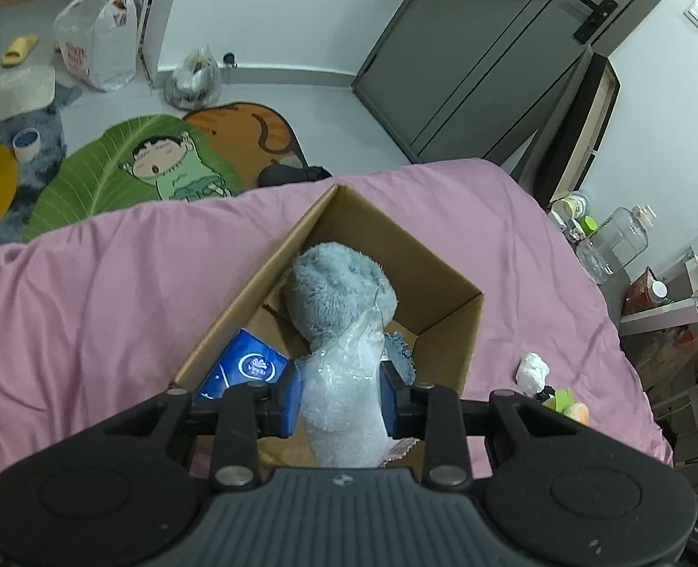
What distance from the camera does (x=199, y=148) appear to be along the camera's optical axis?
3.094ft

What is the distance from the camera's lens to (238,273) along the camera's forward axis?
0.296m

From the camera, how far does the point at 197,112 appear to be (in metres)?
1.011

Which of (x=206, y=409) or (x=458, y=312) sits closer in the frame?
(x=206, y=409)

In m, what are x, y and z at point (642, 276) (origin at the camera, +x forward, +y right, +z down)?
(0.771, 0.816, -0.019)

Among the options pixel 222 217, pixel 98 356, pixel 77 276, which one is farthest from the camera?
pixel 222 217

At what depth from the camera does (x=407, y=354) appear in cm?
31.2

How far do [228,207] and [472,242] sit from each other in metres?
0.327

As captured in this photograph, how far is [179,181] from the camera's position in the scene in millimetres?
857

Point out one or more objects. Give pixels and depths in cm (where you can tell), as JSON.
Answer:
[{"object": "bubble wrap", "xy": [345, 387]}, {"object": "fluffy blue plush", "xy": [336, 293], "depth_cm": 24.6}, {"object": "cardboard box", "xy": [448, 318], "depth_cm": 31.7}]

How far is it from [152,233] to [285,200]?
0.141 metres

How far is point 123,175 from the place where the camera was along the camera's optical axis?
0.782m

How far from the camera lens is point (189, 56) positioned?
0.886 meters

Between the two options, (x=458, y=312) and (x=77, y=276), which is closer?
(x=77, y=276)

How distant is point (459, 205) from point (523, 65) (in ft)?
2.892

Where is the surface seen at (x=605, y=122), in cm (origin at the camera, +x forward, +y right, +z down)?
(82.5, 78.1, -48.7)

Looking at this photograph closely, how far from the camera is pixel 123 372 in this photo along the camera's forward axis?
21.2 cm

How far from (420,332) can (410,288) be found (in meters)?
0.054
